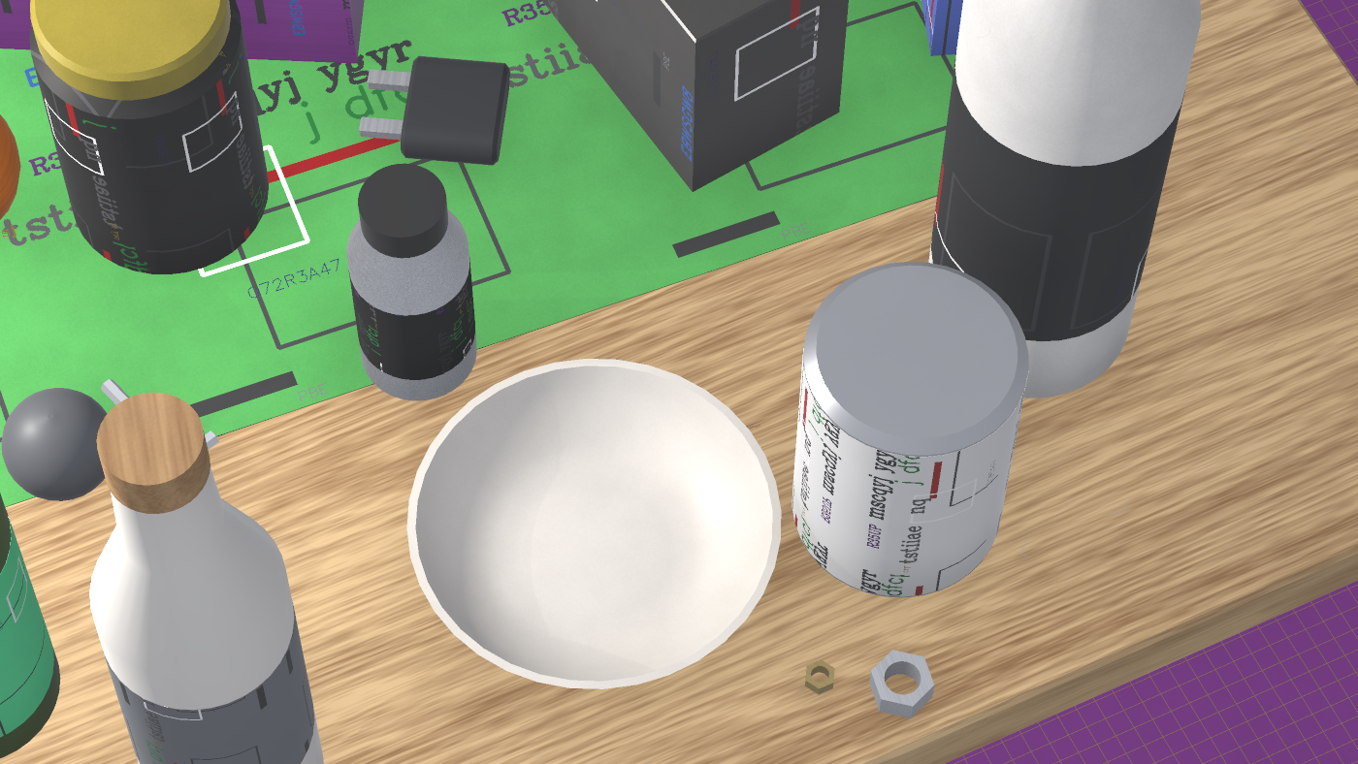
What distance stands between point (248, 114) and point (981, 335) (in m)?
0.281

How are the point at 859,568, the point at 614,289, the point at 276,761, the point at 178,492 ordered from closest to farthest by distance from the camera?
the point at 178,492 → the point at 276,761 → the point at 859,568 → the point at 614,289

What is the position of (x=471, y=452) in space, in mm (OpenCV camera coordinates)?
(-73, 25, 1206)

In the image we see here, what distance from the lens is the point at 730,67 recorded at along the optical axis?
4.024ft

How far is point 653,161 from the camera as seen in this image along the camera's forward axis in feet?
4.229

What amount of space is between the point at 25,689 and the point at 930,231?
37.4 centimetres

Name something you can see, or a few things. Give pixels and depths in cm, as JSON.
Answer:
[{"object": "nut", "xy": [903, 667], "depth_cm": 117.8}, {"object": "ball", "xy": [54, 444], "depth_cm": 118.3}]

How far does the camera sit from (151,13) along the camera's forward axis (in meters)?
1.167

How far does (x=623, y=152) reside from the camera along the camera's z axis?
4.235ft

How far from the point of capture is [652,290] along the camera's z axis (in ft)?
4.134

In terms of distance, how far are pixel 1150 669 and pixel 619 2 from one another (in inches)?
12.10

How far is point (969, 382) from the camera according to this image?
1114 mm

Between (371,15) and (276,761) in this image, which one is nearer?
(276,761)

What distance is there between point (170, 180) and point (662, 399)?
190 mm

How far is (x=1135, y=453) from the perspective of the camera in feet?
4.028

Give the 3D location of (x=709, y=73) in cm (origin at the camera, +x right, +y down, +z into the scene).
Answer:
(1.1, -11.0, 122.1)

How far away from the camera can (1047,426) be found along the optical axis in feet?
4.045

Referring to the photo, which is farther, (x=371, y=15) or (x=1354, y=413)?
(x=371, y=15)
